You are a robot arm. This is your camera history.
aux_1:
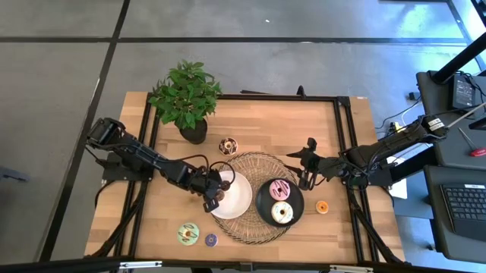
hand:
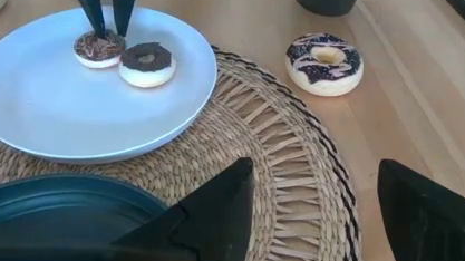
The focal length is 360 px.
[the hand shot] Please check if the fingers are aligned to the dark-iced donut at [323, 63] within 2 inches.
Yes
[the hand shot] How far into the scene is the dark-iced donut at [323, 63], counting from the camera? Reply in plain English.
Roughly 14.7 inches.
